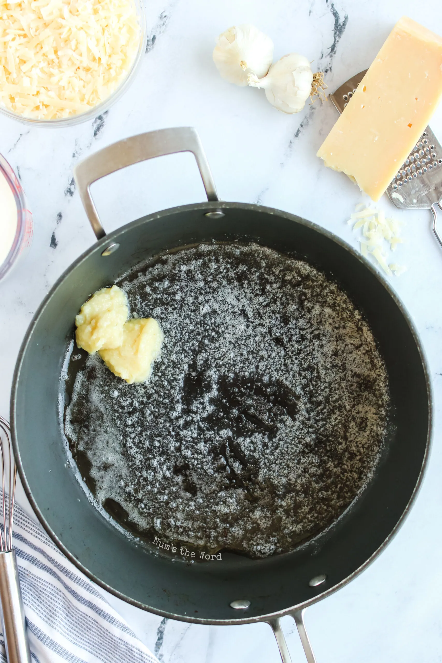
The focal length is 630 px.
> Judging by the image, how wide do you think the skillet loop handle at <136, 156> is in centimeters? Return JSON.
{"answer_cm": 9}
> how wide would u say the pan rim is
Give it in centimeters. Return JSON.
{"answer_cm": 31}
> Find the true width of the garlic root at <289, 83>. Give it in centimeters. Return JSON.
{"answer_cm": 4}
